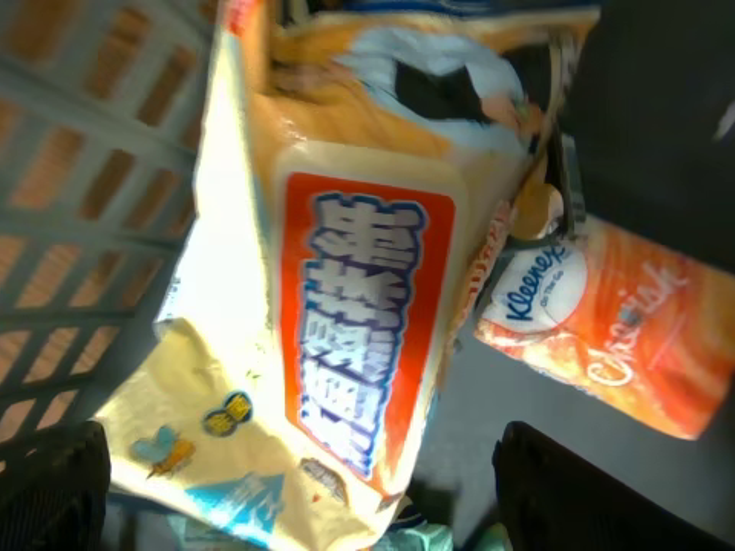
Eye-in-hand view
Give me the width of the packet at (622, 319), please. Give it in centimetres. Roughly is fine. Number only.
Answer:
5
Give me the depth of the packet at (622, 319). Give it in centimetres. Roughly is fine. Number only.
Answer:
16
